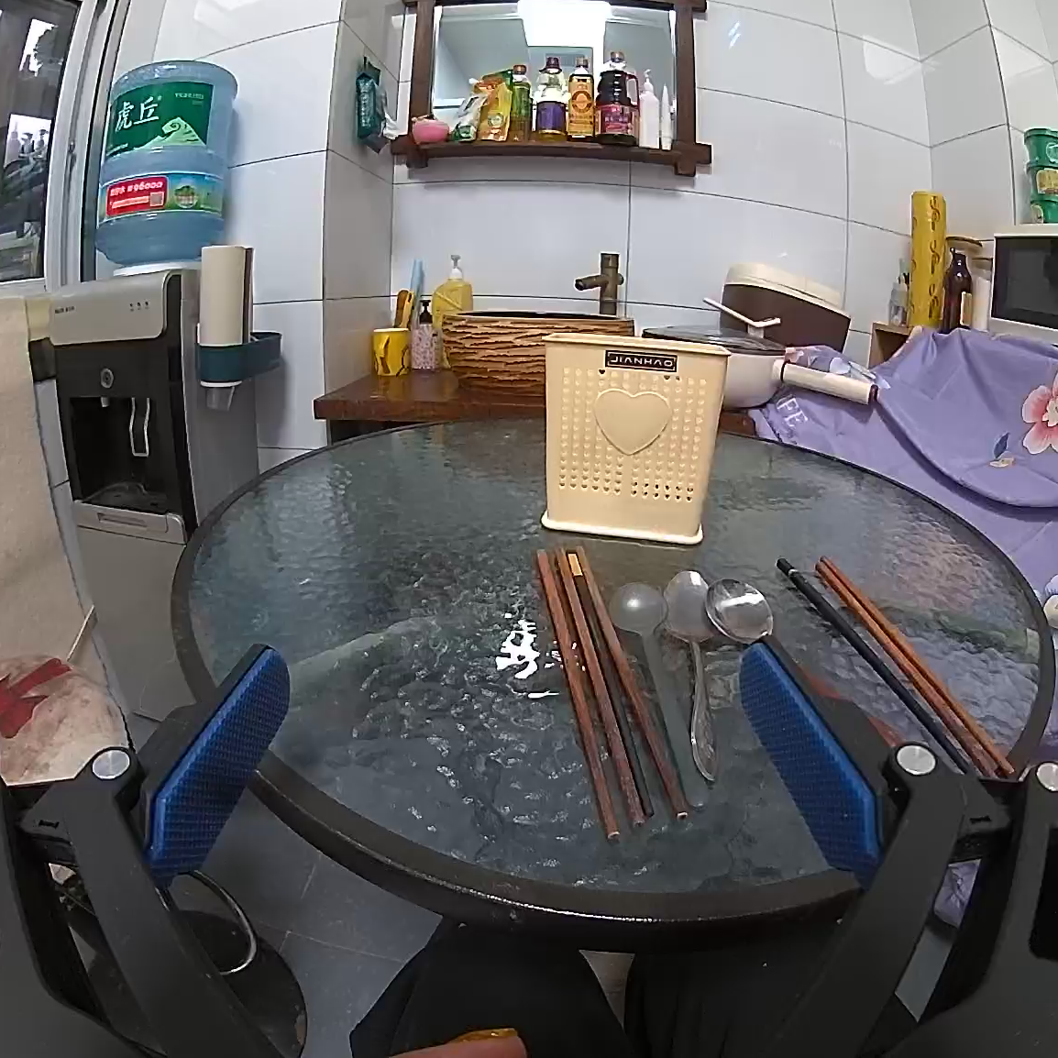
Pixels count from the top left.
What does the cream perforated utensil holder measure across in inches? 5.2 inches
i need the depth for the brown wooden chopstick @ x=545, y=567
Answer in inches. The camera is 15.4 inches from the brown wooden chopstick @ x=545, y=567.
